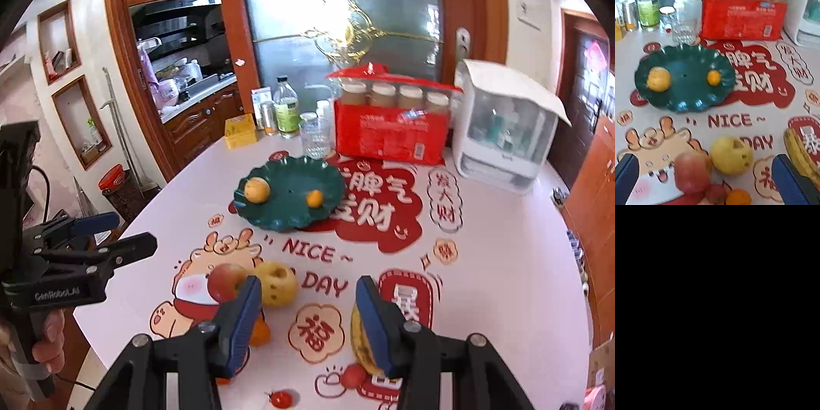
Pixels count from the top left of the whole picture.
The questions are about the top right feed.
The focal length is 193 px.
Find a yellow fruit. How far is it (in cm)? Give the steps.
Position in the image: (658, 79)
Edges: (647, 76), (671, 82)
Span in pixels = sqrt((671 - 647)^2 + (82 - 76)^2) = 25 px
Real span: about 5.4 cm
Distance from the camera = focal length * real span / span in pixels = 193 * 5.4 / 25 = 41.7 cm
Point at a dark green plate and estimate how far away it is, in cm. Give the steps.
Position in the image: (685, 100)
Edges: (634, 81), (735, 75)
Span in pixels = sqrt((735 - 634)^2 + (81 - 75)^2) = 101 px
Real span: about 23.7 cm
Distance from the camera = focal length * real span / span in pixels = 193 * 23.7 / 101 = 45.3 cm
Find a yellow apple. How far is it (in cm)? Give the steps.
Position in the image: (731, 155)
Edges: (709, 156), (753, 156)
Span in pixels = 753 - 709 = 44 px
Real span: about 6.9 cm
Distance from the camera = focal length * real span / span in pixels = 193 * 6.9 / 44 = 30.3 cm
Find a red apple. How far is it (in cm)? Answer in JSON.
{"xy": [691, 172], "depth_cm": 26.2}
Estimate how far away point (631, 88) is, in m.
0.44
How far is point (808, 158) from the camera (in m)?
0.30
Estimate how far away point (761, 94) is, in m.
0.45
